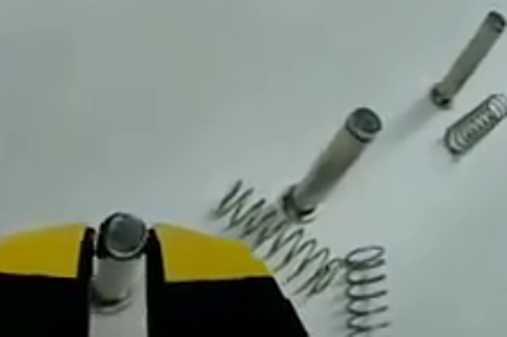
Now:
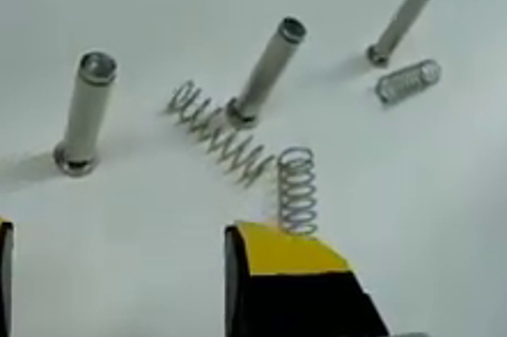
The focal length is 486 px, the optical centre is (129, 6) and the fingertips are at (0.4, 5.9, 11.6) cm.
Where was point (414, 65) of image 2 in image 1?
[481, 103]
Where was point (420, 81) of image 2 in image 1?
[489, 120]
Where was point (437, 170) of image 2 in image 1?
out of view
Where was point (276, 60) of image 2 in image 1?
[344, 155]
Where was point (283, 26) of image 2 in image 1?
[352, 121]
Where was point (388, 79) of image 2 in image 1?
[457, 126]
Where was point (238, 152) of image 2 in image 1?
[297, 255]
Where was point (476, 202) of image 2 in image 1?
out of view
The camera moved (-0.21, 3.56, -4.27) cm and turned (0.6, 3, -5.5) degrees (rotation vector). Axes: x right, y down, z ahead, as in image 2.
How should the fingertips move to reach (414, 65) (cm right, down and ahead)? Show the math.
In image 1: (481, 103)
Lens distortion: too large to triangulate
Estimated depth ≈ 25.9 cm
Right of the camera ≈ 17.4 cm
Down from the camera ≈ 3.6 cm
From the fingertips = (right, down, depth) − fingertips = (17.4, 3.6, 25.9) − (0.4, 5.9, 11.6) = (17.0, -2.3, 14.3) cm
Between the fingers? no
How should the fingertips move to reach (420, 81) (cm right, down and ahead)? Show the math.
In image 1: (489, 120)
Lens distortion: too large to triangulate
Estimated depth ≈ 25.5 cm
Right of the camera ≈ 17.8 cm
Down from the camera ≈ 4.6 cm
From the fingertips = (right, down, depth) − fingertips = (17.8, 4.6, 25.5) − (0.4, 5.9, 11.6) = (17.4, -1.3, 13.9) cm
Between the fingers? no
